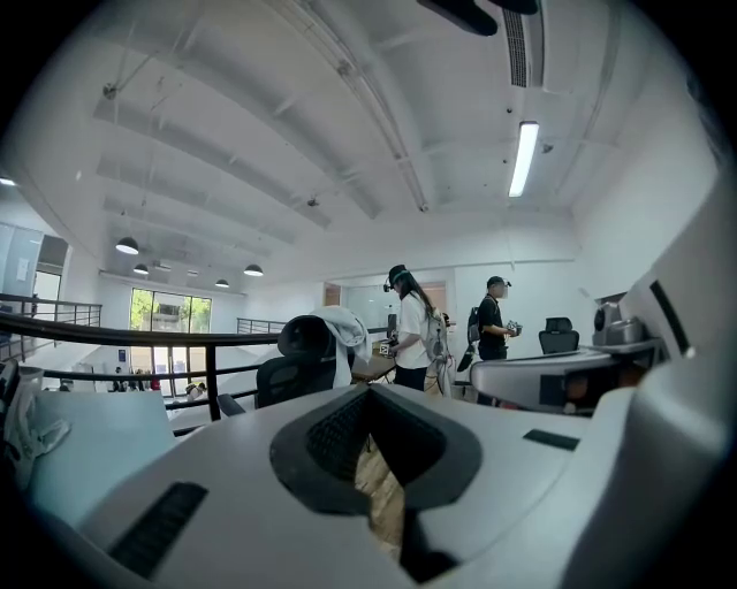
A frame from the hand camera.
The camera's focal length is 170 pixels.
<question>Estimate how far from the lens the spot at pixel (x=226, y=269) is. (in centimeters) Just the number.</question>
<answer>597.6</answer>
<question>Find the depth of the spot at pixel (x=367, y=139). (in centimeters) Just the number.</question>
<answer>202.5</answer>
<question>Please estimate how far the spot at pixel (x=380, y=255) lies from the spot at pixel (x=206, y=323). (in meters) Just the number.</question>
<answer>7.711</answer>
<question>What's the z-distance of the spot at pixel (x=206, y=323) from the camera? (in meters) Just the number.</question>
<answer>5.797</answer>
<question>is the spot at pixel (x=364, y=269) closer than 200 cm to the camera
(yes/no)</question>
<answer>no</answer>
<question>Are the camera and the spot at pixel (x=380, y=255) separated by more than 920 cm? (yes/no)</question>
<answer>no</answer>
